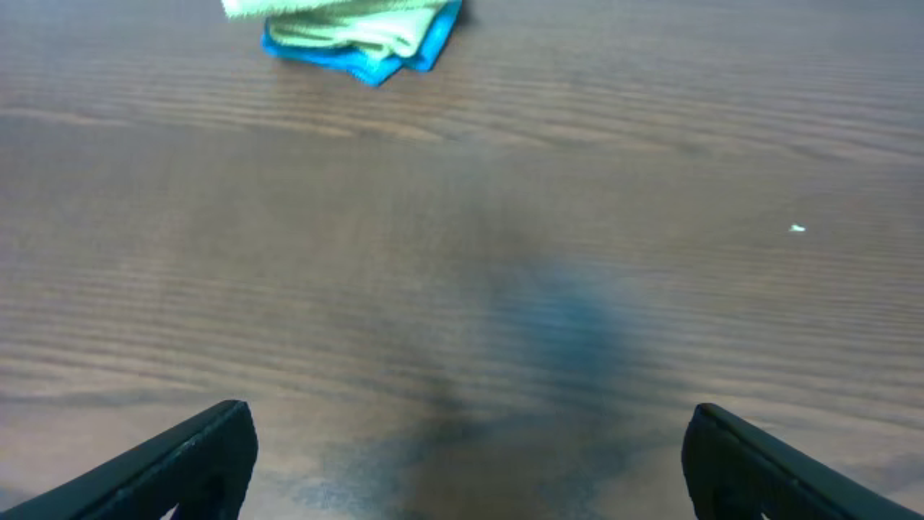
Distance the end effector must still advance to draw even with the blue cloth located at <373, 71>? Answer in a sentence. Along where the gripper points, the separation between its tips and the blue cloth located at <373, 71> is 305 mm.
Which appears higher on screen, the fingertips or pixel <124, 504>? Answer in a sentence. In the image, the fingertips appear higher than pixel <124, 504>.
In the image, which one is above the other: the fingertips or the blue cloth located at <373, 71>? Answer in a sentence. In the image, the blue cloth located at <373, 71> is above the fingertips.
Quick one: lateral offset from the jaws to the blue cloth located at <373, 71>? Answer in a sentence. I need to move sideways to line up with the blue cloth located at <373, 71>, and the move is 68 mm to the left.
